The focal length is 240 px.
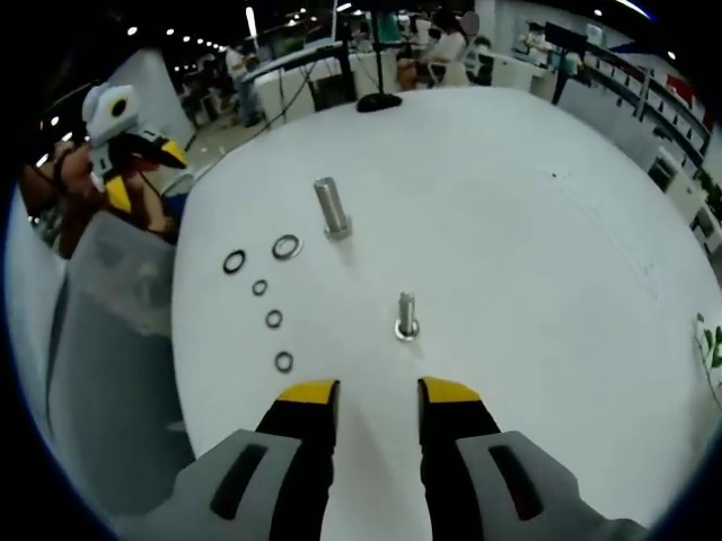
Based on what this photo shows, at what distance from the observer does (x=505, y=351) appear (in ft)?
0.545

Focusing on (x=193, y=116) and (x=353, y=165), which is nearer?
(x=353, y=165)

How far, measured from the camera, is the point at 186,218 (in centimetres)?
33.4

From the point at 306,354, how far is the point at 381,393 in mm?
70

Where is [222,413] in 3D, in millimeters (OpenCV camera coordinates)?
(-134, 126, 163)

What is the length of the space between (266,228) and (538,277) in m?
0.314

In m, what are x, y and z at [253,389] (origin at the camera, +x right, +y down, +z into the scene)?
(-0.101, 0.099, 0.175)

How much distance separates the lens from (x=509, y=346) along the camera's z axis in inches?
6.61

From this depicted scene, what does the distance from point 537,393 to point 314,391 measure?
0.174m

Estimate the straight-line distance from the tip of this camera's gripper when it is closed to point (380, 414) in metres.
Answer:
0.051

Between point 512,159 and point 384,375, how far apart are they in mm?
373

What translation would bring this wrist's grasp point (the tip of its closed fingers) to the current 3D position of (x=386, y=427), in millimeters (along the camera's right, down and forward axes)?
(8, 49, 24)

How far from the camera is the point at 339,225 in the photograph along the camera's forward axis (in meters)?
0.239

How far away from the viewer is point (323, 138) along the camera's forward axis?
39.9cm

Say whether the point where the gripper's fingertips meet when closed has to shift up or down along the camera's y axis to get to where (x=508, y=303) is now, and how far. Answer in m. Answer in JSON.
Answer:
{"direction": "up", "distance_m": 0.037}

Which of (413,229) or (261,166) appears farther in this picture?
(261,166)

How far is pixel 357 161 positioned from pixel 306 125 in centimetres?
24.3

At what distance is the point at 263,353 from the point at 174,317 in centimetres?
15.6

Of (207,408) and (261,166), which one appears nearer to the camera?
(207,408)

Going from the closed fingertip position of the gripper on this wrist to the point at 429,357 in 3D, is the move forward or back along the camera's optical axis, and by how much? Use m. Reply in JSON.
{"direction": "forward", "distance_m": 0.049}

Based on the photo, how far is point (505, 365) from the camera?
16.0 cm

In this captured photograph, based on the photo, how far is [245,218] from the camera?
29.7 cm

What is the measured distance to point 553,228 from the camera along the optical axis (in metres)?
0.226

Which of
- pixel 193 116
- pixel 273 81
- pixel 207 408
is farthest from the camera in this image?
pixel 193 116

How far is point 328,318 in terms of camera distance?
20.4 centimetres

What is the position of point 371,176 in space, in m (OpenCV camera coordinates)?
(0.003, -0.135, 0.306)

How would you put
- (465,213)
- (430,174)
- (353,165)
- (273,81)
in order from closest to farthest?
(465,213)
(430,174)
(353,165)
(273,81)
